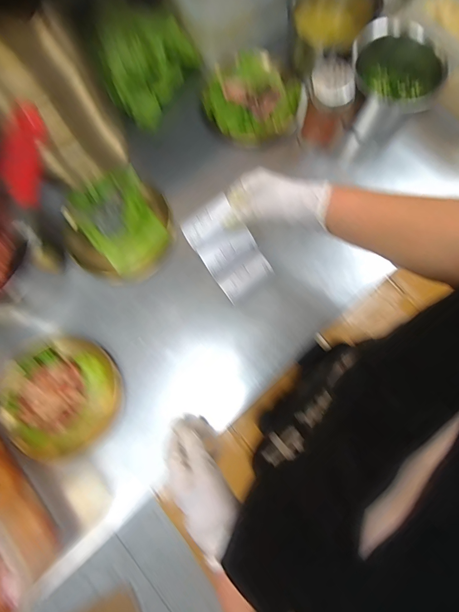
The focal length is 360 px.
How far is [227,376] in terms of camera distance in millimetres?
533

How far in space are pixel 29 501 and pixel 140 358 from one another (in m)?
0.219

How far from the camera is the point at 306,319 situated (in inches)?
21.17

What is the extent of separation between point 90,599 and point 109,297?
4.130ft

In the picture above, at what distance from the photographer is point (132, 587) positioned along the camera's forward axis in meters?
1.213

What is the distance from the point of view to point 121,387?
1.717ft

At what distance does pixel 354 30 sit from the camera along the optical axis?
0.602 meters

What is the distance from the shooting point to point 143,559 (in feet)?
3.929

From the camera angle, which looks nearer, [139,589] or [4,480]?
[4,480]

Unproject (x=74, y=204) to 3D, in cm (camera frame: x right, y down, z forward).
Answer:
(-23.9, -15.6, 54.7)

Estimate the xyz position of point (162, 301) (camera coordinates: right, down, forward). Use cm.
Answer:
(-10.1, -0.7, 53.9)

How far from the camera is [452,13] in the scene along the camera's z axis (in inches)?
23.60

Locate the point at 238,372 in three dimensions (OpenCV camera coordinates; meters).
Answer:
(0.013, 0.097, 0.533)

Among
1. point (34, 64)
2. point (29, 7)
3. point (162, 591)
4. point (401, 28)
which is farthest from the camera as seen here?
point (162, 591)

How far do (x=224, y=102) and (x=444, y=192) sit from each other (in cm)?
39.8

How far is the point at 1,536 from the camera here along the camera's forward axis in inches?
14.60

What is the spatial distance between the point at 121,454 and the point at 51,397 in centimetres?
12.3

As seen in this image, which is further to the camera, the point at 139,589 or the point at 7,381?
the point at 139,589

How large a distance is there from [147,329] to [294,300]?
0.223m

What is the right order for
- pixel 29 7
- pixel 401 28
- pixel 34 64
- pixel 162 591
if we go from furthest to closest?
1. pixel 162 591
2. pixel 401 28
3. pixel 34 64
4. pixel 29 7

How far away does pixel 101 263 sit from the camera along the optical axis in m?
0.550

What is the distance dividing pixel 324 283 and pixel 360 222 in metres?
0.175

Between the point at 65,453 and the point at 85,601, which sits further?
the point at 85,601
